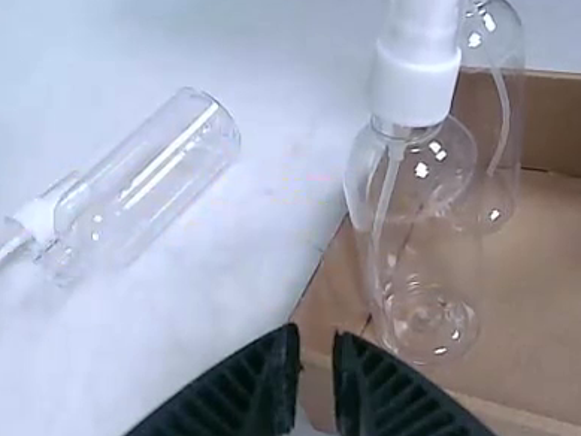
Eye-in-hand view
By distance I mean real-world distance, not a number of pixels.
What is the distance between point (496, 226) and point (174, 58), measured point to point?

24.0 cm.

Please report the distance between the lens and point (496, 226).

27.4 cm.

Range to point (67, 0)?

51.2 cm.

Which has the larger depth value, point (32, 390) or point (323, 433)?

Point (32, 390).

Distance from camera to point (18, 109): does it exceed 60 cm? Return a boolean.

False

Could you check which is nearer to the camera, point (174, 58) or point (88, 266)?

Point (88, 266).

